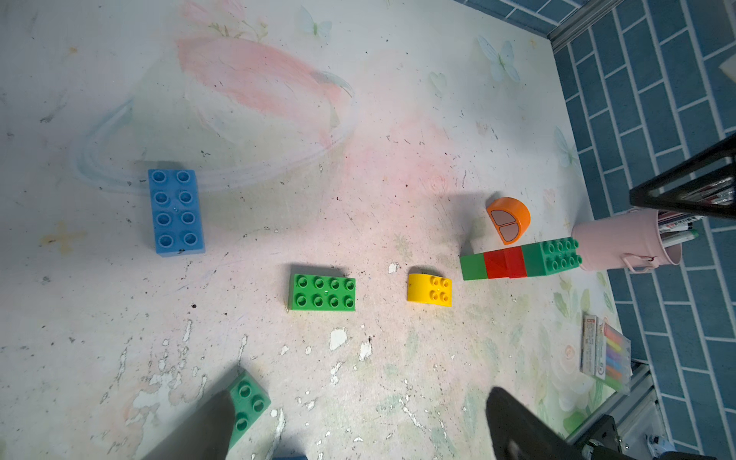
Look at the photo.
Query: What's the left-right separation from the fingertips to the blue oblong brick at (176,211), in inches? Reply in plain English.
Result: I need to move sideways to line up with the blue oblong brick at (176,211), and the move is 5.7in left.
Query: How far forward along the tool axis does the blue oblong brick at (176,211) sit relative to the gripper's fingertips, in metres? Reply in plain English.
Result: The fingertips would come level with the blue oblong brick at (176,211) after a forward move of 0.133m.
